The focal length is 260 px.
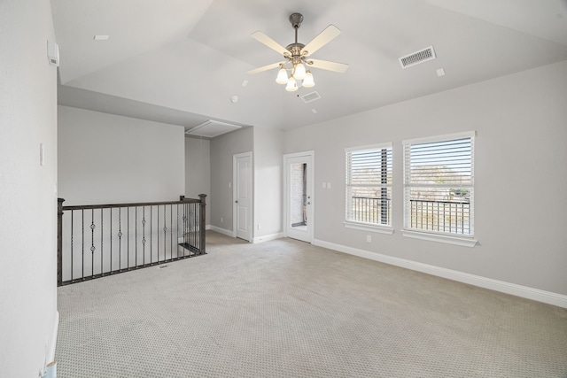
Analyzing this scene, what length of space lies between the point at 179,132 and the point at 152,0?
3.74 metres

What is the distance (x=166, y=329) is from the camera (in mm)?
2430

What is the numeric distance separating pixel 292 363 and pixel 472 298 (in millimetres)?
2483

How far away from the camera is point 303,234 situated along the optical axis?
19.6ft

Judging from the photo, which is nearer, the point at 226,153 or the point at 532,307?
the point at 532,307

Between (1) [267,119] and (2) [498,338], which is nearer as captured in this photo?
(2) [498,338]

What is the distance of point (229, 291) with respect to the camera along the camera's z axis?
327 cm

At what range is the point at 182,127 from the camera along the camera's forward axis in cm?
588

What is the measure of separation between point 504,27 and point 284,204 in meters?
4.75

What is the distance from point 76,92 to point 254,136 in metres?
3.16

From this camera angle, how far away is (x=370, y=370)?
1933mm

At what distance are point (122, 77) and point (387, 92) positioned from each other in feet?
13.0

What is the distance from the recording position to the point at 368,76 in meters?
3.91

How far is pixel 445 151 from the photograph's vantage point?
3.81 m

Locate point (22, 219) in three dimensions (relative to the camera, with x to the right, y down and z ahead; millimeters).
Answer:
(-1130, 130, 1119)

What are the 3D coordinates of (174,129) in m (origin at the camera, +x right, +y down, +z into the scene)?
(-2.43, -1.33, 5.79)

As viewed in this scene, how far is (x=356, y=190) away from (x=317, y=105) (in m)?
1.81

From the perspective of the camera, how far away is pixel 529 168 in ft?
10.2

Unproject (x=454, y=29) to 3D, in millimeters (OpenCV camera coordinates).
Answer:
(1902, -1778, 2881)

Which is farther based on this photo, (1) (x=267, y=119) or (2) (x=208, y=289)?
(1) (x=267, y=119)

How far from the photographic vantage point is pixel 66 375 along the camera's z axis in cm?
185

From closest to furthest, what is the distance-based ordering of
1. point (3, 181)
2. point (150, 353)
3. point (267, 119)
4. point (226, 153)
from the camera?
point (3, 181) → point (150, 353) → point (267, 119) → point (226, 153)

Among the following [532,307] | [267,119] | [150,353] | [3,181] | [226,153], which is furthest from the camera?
[226,153]
